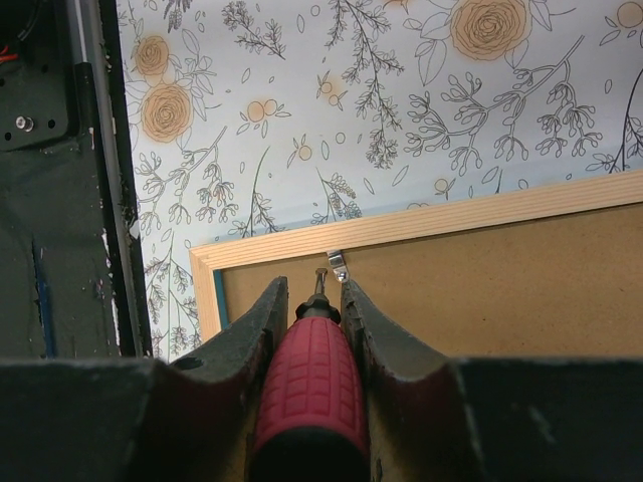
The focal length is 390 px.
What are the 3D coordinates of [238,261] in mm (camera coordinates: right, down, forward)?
(-47, 11, 226)

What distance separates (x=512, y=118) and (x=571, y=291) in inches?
3.67

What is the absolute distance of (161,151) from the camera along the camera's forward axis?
0.859 feet

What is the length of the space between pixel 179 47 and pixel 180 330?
0.614 ft

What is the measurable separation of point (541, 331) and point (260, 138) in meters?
0.19

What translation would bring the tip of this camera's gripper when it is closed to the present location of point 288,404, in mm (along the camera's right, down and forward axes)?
(-4, 16, -69)

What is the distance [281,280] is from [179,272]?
13.8 centimetres

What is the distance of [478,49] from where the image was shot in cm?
21.1

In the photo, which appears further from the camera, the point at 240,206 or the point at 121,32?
the point at 121,32

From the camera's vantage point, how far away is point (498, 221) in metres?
0.19

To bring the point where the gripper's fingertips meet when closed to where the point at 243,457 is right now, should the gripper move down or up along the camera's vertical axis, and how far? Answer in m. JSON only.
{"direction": "down", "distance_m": 0.021}

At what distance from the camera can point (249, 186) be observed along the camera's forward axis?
0.25m

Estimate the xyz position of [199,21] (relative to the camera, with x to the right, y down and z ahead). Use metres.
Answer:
(-0.078, -0.144, 0.254)

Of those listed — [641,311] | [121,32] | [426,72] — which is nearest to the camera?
[641,311]

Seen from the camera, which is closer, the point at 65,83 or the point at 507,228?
the point at 507,228

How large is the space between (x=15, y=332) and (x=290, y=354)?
29.1 centimetres

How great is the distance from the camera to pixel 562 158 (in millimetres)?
201

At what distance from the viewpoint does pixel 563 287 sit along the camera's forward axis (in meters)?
0.19

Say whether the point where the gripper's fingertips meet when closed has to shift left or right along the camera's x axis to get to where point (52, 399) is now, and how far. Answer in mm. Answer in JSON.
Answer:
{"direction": "left", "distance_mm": 20}

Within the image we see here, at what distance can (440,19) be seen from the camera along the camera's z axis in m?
0.22

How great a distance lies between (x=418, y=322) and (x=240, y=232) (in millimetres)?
119

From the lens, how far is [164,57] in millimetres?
261

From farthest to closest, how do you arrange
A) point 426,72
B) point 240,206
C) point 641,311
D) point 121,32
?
1. point 121,32
2. point 240,206
3. point 426,72
4. point 641,311

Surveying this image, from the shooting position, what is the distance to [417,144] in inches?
8.64

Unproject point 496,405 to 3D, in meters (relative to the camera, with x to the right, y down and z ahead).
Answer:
(0.015, 0.013, 0.032)

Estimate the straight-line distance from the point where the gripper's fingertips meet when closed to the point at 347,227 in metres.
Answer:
0.07
